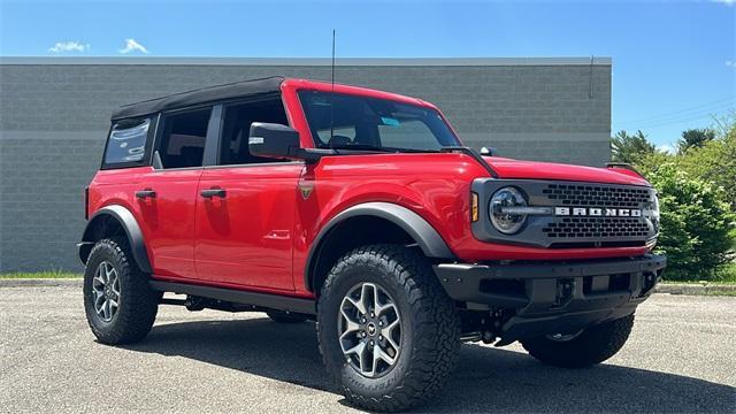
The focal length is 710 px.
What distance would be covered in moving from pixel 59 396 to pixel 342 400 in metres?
1.78

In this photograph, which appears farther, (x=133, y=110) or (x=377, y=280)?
(x=133, y=110)

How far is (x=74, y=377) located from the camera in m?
4.94

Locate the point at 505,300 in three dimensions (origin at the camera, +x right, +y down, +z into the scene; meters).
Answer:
(0.72, 0.49, 3.68)

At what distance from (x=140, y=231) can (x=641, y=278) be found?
4008 millimetres

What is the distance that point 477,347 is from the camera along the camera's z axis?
628cm

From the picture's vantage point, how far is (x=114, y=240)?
639 centimetres

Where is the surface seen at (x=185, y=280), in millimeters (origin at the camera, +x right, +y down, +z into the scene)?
(-1467, 588, 5695)

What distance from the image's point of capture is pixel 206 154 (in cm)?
564

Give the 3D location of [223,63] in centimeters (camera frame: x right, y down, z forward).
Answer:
(-363, -360, 1781)

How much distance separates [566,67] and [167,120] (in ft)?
42.6

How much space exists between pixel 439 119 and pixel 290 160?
171cm

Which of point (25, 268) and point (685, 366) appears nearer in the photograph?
point (685, 366)

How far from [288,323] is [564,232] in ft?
14.5

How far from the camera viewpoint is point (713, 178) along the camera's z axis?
3812cm

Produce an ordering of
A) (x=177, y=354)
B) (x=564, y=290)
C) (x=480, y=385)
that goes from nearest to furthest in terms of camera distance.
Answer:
(x=564, y=290) < (x=480, y=385) < (x=177, y=354)

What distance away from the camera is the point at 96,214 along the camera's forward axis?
659 centimetres

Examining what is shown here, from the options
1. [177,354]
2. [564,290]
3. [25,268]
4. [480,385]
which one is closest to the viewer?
[564,290]

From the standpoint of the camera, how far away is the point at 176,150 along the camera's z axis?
6273 mm

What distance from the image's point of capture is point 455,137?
5.89 metres

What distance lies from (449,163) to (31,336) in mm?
4916

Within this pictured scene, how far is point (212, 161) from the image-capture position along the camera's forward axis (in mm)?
5555

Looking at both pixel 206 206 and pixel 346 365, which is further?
pixel 206 206
